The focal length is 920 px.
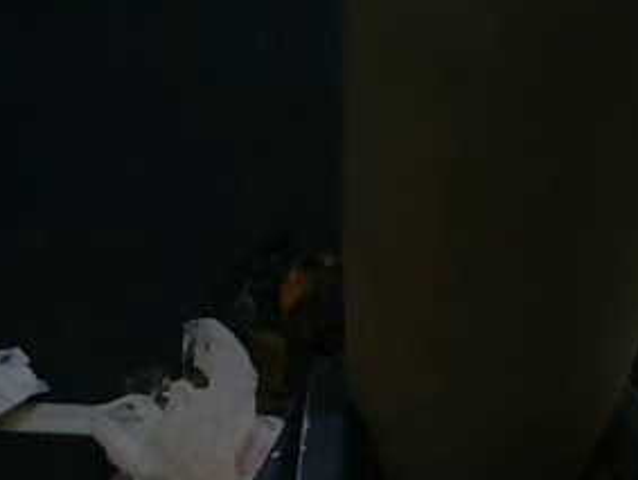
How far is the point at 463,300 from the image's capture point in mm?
64

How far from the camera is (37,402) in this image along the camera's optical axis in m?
0.847

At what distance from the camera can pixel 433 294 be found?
6.4 centimetres

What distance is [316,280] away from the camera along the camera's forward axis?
0.852 m

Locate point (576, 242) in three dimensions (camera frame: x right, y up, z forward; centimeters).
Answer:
(1.7, 0.0, 6.0)

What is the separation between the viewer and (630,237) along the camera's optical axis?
6.1cm

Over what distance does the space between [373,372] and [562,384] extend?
15 millimetres

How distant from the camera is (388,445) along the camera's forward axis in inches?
3.06

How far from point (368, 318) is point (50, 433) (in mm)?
807

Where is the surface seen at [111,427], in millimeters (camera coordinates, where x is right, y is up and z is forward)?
(-172, -155, 794)

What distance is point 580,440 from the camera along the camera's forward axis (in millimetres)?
75

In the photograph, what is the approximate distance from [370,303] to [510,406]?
13 mm

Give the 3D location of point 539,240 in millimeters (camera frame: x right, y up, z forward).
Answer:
(14, 0, 59)

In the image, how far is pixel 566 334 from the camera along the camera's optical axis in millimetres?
65

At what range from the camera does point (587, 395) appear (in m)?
0.071

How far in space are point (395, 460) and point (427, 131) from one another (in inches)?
1.26

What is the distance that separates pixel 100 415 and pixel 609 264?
77.9 centimetres
